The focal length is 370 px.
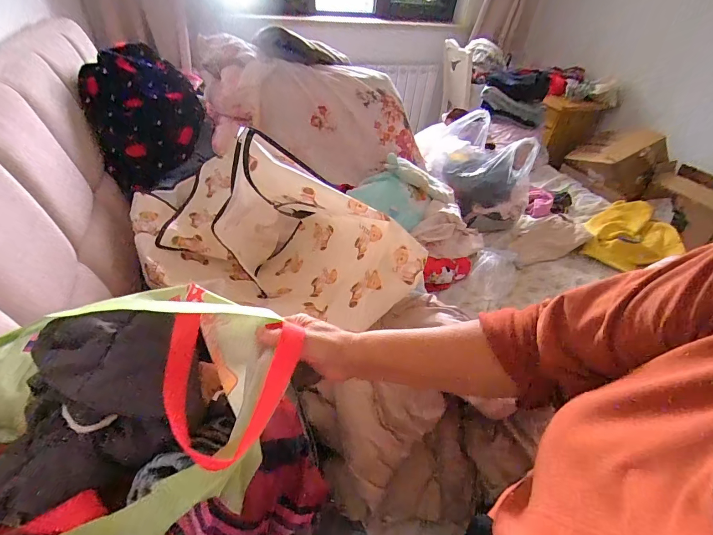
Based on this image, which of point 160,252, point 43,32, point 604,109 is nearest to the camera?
point 160,252

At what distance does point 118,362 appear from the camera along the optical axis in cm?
36.9

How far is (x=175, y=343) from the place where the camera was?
14.96 inches

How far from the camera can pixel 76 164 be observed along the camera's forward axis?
34.76 inches

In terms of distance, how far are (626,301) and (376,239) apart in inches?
21.11

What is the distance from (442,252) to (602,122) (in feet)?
6.410

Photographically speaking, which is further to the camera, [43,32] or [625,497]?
[43,32]

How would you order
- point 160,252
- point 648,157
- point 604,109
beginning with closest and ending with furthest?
1. point 160,252
2. point 648,157
3. point 604,109

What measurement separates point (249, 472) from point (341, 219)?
23.44 inches

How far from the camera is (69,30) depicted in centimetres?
113.6

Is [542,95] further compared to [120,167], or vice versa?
[542,95]

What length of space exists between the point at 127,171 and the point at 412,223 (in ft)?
2.766

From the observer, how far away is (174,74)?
3.532ft

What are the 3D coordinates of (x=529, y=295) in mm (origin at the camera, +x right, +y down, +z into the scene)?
(569, 92, 1204)

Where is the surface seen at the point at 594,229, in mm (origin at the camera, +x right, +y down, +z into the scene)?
(906, -145, 1394)

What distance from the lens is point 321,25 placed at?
89.58 inches

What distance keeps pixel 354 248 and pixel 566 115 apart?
6.940 ft

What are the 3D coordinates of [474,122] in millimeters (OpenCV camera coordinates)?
(460, -565, 1425)

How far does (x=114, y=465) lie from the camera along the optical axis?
0.369 m

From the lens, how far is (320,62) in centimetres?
118.6

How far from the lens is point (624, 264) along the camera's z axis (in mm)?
1349

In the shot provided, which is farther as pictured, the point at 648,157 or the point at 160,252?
the point at 648,157

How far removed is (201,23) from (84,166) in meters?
1.269
